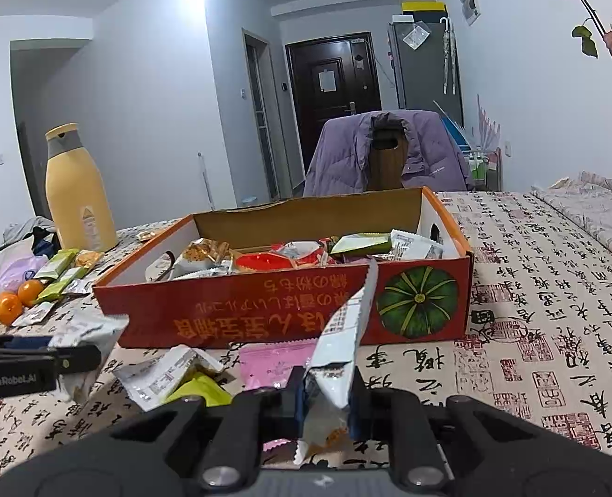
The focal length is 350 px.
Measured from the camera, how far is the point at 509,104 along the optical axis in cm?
147.3

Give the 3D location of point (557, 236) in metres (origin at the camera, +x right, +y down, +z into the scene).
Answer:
(0.342, -0.028, 0.387)

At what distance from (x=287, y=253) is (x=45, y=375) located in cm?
22.7

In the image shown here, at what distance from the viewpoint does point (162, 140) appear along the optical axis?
282.2 centimetres

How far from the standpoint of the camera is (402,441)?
0.062 m

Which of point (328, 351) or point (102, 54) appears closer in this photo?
point (328, 351)

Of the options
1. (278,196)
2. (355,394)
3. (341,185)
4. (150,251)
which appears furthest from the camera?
(278,196)

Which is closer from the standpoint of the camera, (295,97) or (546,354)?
(546,354)

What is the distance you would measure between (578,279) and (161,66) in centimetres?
321.7

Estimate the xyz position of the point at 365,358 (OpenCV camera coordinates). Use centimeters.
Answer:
(4.3, 8.0, 24.1)

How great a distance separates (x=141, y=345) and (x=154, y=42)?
317.4cm

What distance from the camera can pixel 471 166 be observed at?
1724 millimetres

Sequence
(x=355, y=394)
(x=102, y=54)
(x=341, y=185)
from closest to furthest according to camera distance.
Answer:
(x=355, y=394), (x=341, y=185), (x=102, y=54)

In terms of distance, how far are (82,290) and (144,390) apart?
1.131 ft

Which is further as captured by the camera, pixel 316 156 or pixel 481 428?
pixel 316 156

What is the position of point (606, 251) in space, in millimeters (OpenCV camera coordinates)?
(385, -11, 325)

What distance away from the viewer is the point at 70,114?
2.869m

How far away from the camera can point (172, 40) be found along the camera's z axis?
246.3cm

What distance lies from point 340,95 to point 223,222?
14.571 feet

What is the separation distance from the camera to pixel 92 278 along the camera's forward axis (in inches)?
21.09

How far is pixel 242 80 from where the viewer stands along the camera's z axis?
3.137m

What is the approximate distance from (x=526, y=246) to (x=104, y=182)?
11.914 feet

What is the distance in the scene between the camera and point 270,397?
0.091 meters
